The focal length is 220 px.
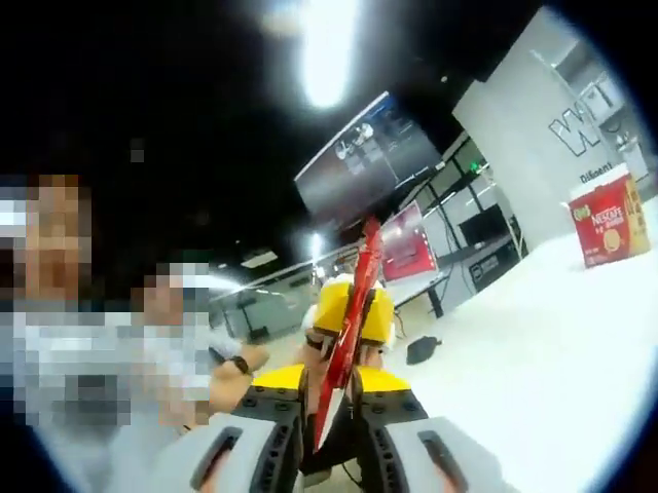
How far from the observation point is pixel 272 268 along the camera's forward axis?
4.983 metres

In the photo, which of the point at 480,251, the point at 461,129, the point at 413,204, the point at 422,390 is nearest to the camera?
the point at 422,390

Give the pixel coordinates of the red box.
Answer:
(611,219)

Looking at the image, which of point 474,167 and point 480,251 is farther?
point 474,167

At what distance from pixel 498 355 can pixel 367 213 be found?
0.636 m

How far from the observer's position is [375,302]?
4.73 inches

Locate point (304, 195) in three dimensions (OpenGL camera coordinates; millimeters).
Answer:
(-117, 322, -957)

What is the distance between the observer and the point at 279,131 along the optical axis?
192.3 cm

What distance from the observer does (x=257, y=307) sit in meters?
4.820

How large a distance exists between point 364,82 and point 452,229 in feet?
11.234

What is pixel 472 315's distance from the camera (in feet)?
1.620

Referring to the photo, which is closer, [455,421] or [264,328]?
[455,421]

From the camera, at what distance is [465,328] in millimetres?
444

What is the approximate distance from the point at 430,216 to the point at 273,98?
415.4cm

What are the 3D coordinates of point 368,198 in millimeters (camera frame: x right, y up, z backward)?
(137, 239, -742)

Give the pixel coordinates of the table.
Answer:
(555, 349)

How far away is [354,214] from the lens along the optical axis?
2.628ft

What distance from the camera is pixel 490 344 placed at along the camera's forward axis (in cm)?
30.4

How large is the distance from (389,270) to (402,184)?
357mm
